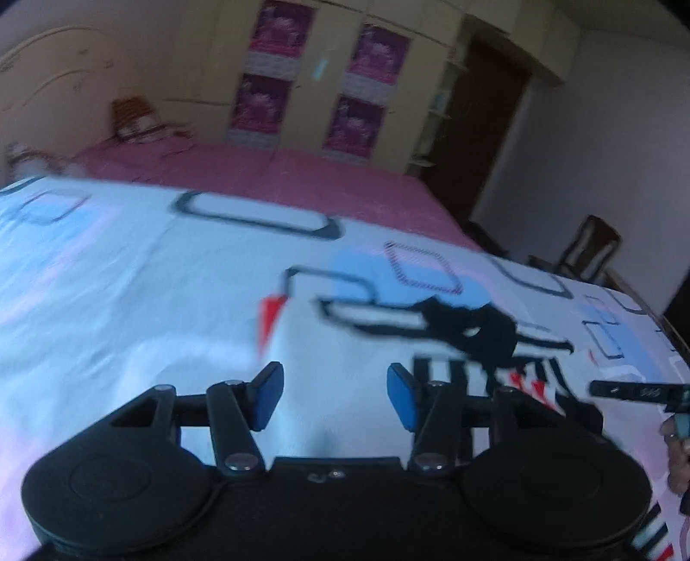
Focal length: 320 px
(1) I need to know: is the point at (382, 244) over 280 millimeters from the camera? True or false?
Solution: true
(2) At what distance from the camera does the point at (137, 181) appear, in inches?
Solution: 40.3
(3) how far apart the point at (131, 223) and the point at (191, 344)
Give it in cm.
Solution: 22.1
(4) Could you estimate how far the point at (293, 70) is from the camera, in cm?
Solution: 193.9
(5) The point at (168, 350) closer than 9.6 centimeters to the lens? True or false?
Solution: false
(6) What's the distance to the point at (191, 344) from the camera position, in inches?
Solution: 9.4
